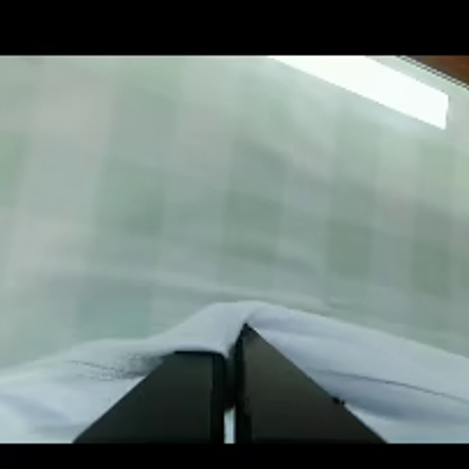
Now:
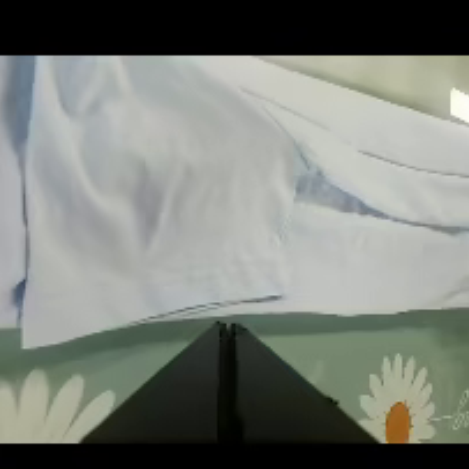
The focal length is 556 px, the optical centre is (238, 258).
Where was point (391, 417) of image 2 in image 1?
out of view
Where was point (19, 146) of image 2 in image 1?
out of view
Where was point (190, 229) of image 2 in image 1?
out of view
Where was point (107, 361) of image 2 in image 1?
out of view
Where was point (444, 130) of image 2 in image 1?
out of view
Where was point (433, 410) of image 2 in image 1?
out of view
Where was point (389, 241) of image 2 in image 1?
out of view
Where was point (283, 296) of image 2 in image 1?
out of view
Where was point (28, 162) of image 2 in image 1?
out of view
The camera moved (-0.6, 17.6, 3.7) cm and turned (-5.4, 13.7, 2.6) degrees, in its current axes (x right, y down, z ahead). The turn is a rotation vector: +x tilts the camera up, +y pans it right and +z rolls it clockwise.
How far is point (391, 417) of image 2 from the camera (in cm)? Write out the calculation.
Same point in image 1: out of view, so can't triangulate
Depth by eye ≈ 46.6 cm
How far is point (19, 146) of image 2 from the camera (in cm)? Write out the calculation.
Same point in image 1: out of view, so can't triangulate
Depth by eye ≈ 27.1 cm
